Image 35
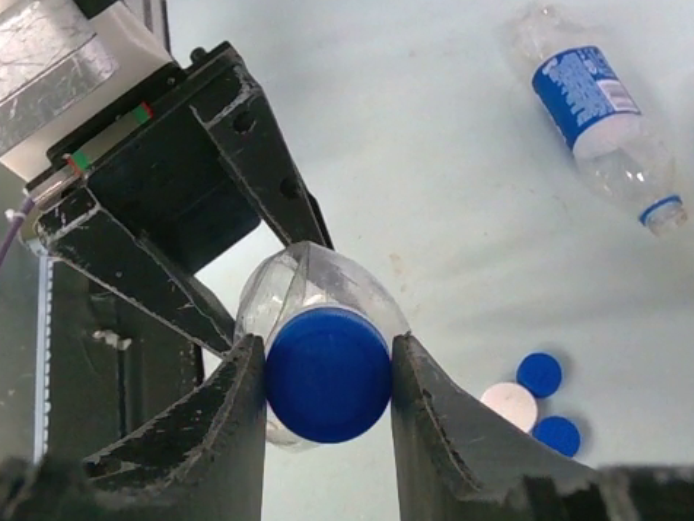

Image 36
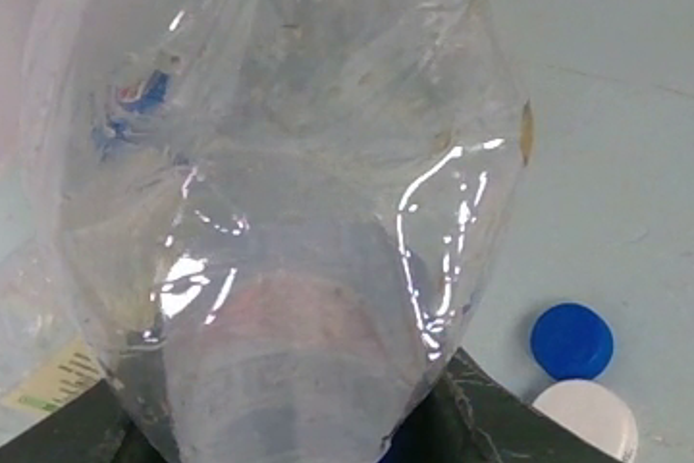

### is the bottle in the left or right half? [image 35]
right

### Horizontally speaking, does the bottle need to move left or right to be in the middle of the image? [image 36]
right

